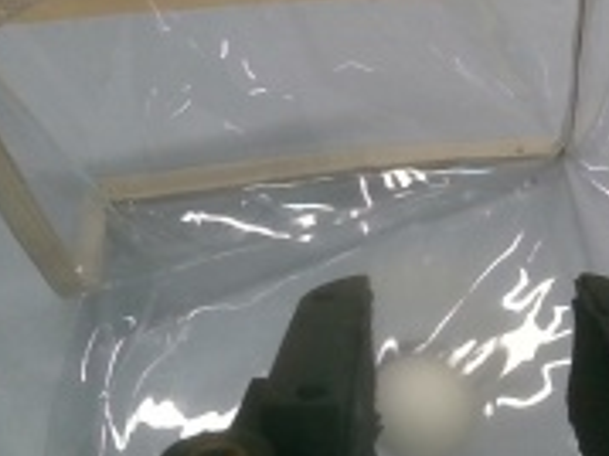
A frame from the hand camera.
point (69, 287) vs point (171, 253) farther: Point (171, 253)
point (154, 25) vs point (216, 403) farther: Point (154, 25)
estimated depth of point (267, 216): 311mm
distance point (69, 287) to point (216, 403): 70mm
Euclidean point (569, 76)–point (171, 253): 200mm
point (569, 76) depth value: 344mm
